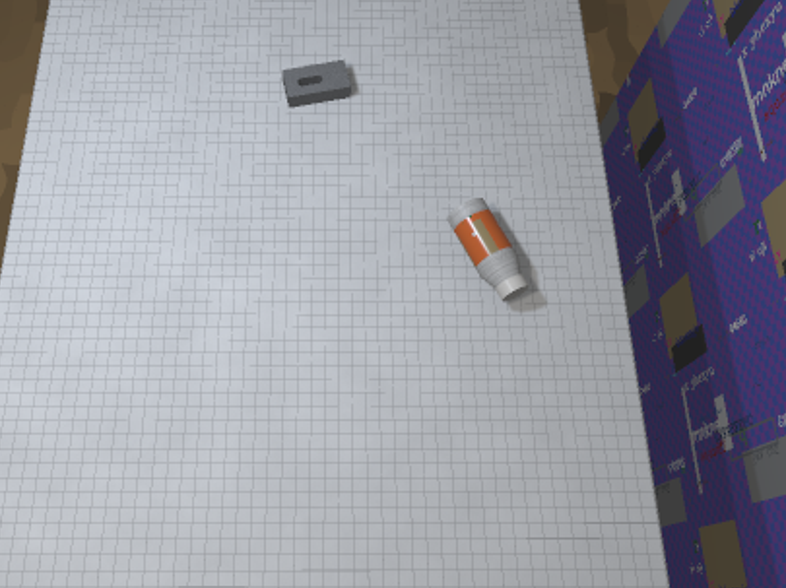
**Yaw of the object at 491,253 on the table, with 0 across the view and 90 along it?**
Around 63 degrees.

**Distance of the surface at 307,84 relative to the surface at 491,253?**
Around 28.5 centimetres.

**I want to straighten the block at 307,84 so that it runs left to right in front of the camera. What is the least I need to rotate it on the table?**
Around 14 degrees.

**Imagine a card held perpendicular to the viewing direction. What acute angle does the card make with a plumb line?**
Around 69 degrees.

